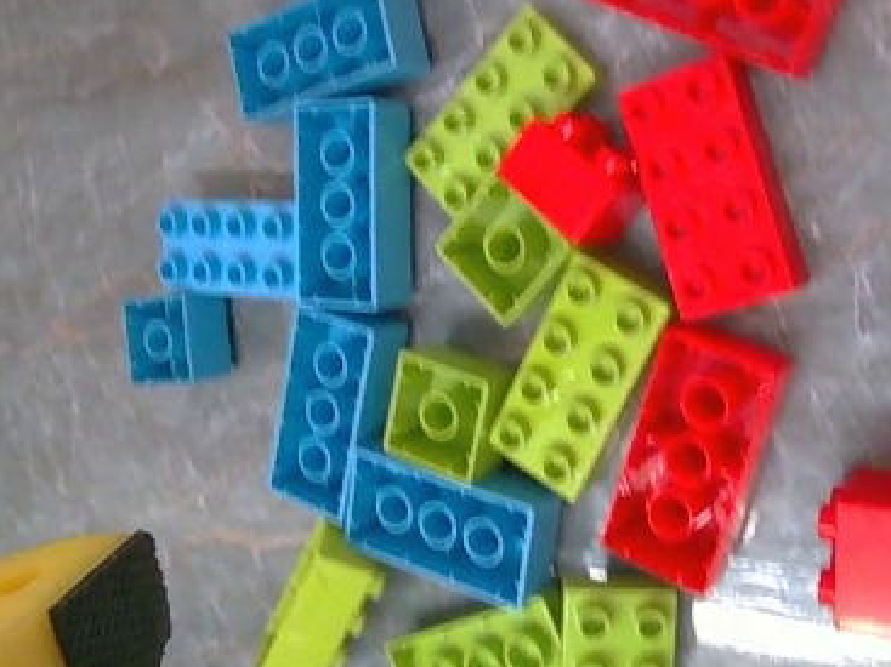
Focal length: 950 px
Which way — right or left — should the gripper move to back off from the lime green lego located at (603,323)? left
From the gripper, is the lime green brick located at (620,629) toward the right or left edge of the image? right
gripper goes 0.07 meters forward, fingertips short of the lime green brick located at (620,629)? yep
